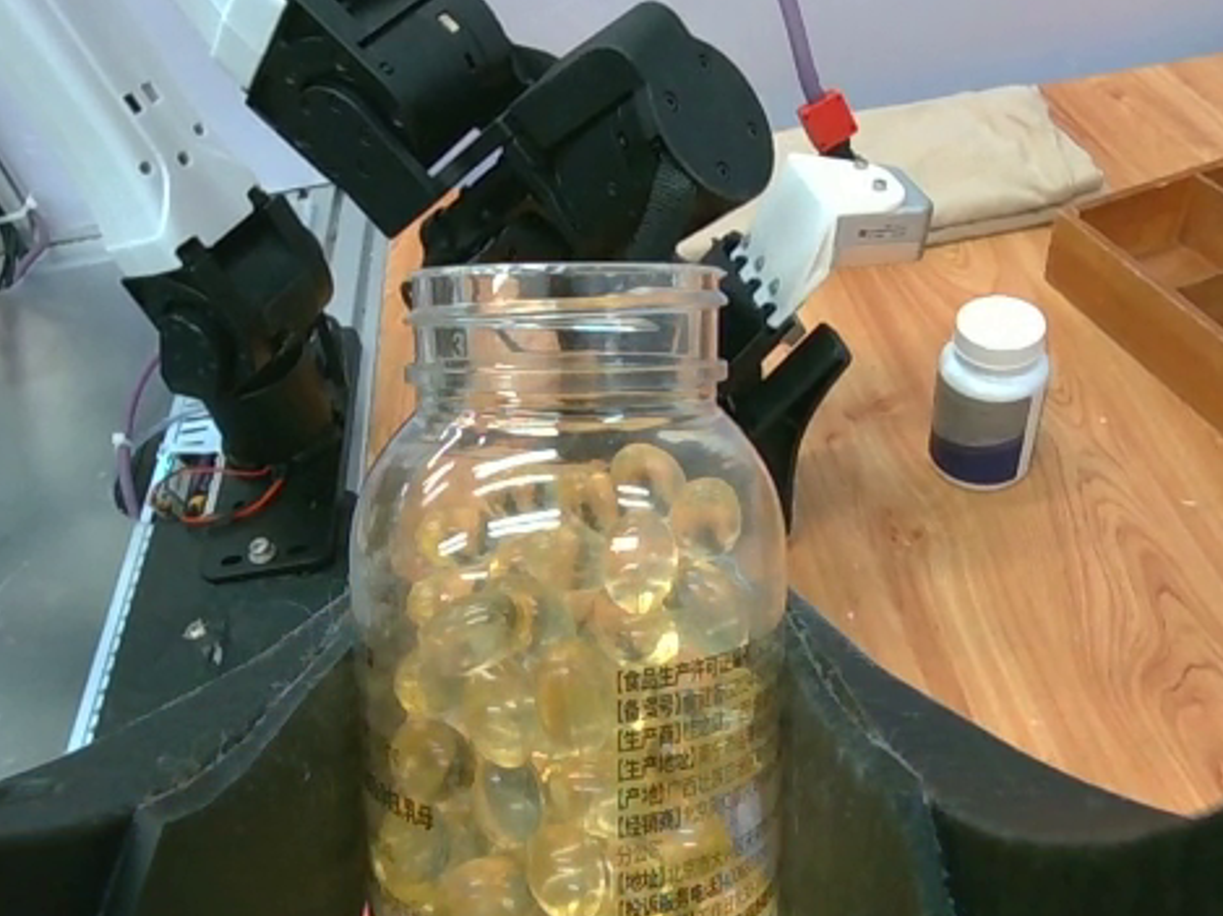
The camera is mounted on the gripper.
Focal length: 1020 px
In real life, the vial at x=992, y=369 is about nine centimetres long.
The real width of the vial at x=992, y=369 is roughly five centimetres.
